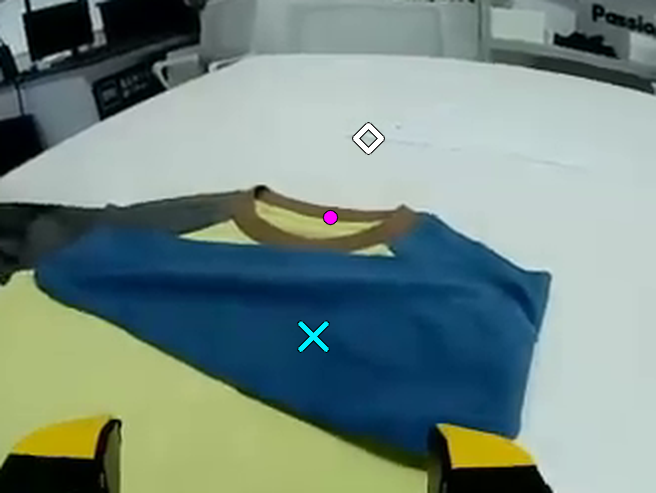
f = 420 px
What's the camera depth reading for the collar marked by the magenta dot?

About 12.3 inches.

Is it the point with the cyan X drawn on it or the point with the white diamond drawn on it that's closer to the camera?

Pretty sure it's the point with the cyan X drawn on it.

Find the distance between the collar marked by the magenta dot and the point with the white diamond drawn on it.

They're about 7.0 inches apart.

